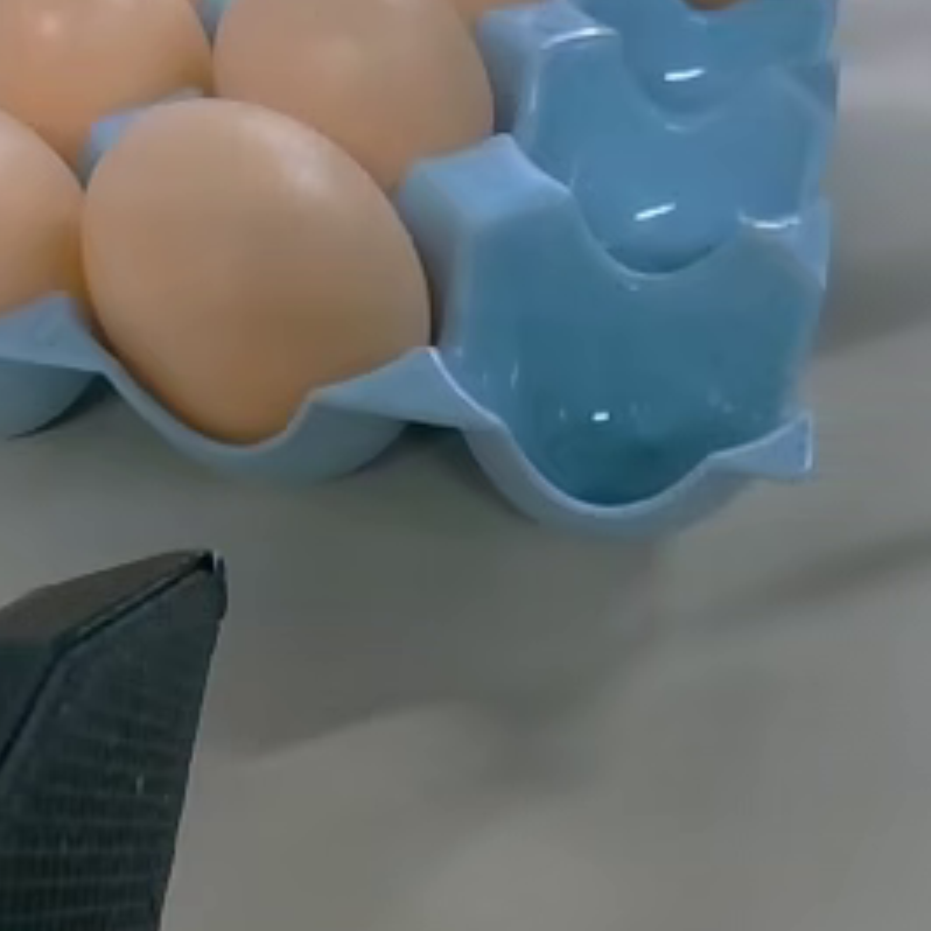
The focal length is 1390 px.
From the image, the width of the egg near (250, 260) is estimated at 1.5 inches.
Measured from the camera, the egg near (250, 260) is 6.3 inches away.
